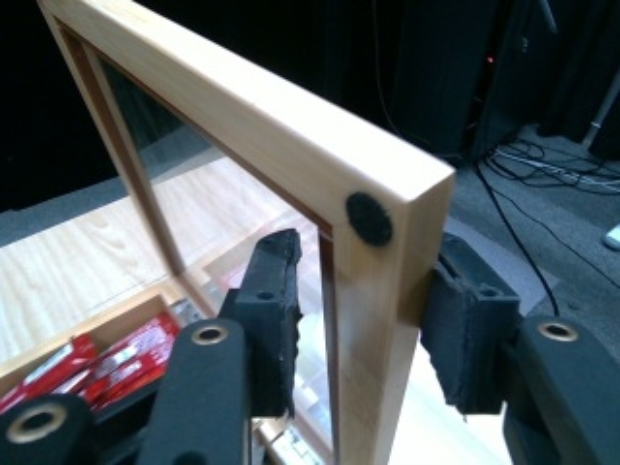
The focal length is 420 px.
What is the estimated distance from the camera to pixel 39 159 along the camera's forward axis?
3.376ft

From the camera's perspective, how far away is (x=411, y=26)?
4.410ft

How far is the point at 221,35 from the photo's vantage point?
1.289 metres

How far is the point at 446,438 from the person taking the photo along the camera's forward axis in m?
0.297

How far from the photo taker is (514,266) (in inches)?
52.99

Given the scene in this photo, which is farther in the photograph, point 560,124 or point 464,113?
point 560,124

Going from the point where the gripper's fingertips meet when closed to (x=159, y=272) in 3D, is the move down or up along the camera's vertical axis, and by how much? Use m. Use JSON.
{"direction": "down", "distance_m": 0.036}

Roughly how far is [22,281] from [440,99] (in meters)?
1.389

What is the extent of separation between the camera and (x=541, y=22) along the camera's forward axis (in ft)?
4.462

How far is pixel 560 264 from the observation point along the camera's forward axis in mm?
1355

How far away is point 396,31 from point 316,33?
0.260 metres

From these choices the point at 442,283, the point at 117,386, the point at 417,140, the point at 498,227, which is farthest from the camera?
the point at 417,140

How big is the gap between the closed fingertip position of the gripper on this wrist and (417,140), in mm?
1592

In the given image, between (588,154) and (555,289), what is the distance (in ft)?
2.975

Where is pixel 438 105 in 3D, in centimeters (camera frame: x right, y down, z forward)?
(46.3, -45.5, 149.6)

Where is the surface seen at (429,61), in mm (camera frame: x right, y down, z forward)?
(402, -577, 1401)

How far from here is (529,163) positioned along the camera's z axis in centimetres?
177.3

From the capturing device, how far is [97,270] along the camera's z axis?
0.457 m

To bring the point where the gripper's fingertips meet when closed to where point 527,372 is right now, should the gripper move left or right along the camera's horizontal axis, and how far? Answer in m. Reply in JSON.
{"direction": "right", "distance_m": 0.021}

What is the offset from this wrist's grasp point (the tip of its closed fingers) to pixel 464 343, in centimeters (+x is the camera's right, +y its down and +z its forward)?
(1.5, 1.3, -4.1)

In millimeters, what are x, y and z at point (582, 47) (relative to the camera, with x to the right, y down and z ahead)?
(1101, -748, 1659)

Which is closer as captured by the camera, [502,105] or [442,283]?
[442,283]

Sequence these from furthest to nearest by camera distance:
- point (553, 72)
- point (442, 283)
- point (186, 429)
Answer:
point (553, 72) > point (442, 283) > point (186, 429)

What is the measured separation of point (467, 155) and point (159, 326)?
1539 mm

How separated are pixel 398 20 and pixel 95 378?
1.378 meters

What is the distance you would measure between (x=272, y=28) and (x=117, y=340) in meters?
1.278

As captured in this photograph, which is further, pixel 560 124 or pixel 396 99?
pixel 560 124
